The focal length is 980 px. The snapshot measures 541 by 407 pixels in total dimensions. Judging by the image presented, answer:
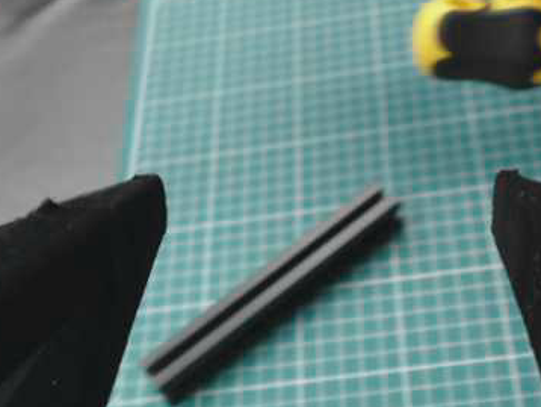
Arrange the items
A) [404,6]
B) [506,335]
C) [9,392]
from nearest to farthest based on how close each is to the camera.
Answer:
[9,392]
[506,335]
[404,6]

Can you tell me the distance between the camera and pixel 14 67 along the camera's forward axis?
1.985 ft

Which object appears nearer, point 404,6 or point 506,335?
point 506,335

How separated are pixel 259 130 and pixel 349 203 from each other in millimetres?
83

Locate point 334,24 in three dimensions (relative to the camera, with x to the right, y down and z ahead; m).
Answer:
(0.037, -0.103, 0.562)

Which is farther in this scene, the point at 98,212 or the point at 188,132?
the point at 188,132

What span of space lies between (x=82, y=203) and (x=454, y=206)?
14.23 inches

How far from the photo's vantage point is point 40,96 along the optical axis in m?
0.586

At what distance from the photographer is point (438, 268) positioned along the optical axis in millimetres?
458

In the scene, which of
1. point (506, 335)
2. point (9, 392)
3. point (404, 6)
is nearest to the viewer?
point (9, 392)

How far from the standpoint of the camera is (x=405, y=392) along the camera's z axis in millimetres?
427

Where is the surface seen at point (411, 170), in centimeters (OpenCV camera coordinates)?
(7.1, -1.7, 49.2)

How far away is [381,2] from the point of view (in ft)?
1.848

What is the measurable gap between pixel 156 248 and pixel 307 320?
12.24 inches

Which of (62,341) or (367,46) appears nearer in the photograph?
(62,341)

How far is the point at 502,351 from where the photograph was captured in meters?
0.428

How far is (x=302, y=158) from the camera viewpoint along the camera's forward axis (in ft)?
1.684

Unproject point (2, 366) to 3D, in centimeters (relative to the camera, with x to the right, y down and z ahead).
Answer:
(-2.6, 1.6, 9.7)

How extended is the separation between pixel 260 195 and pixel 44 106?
0.156m

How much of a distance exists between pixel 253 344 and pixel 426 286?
8.5 cm

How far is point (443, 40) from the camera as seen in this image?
31.3 centimetres

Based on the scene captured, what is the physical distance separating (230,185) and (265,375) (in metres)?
0.111

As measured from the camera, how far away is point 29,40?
0.617m
